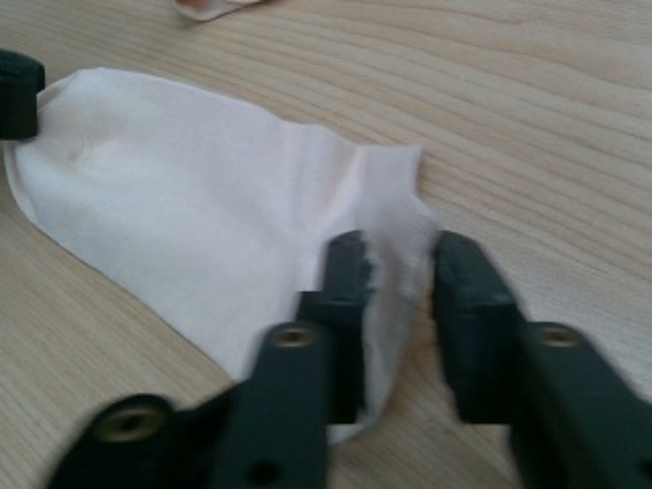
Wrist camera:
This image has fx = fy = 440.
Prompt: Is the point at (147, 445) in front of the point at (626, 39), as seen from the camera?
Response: Yep.

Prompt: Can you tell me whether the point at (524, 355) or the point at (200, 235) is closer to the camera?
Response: The point at (524, 355).

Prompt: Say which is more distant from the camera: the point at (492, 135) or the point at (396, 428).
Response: The point at (492, 135).

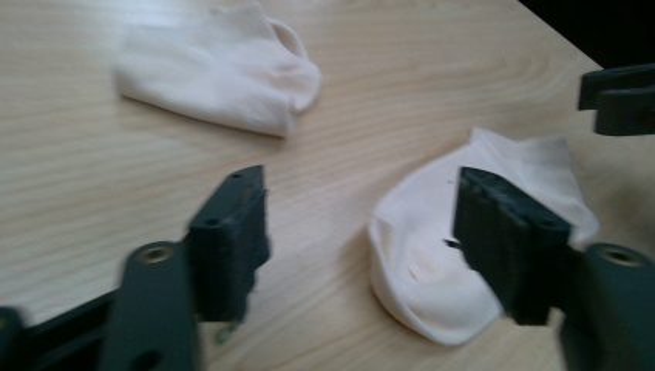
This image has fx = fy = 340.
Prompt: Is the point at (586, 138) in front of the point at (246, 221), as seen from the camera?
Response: Nope.

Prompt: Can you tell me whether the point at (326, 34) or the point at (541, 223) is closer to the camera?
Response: The point at (541, 223).

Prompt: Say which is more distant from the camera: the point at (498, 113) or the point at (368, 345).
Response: The point at (498, 113).

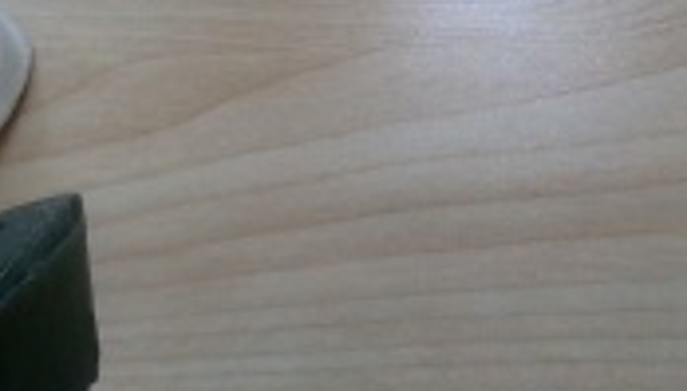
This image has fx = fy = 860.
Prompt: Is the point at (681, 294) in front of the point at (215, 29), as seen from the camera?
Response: Yep.

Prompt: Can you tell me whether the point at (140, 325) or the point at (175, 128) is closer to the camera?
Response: The point at (140, 325).

